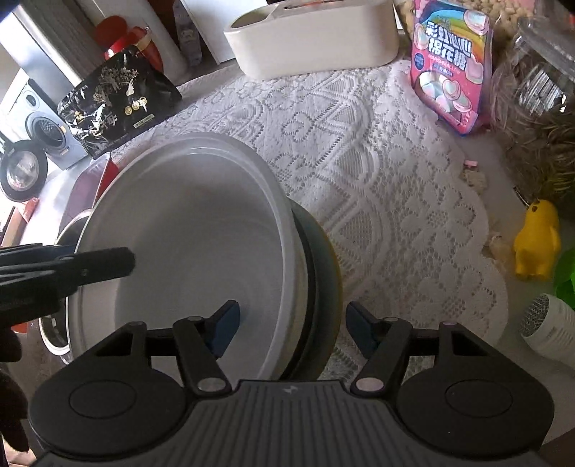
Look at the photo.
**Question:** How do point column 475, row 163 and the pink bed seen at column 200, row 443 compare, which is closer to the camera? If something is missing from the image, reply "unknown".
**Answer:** unknown

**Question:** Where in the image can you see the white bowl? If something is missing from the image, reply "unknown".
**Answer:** column 186, row 229

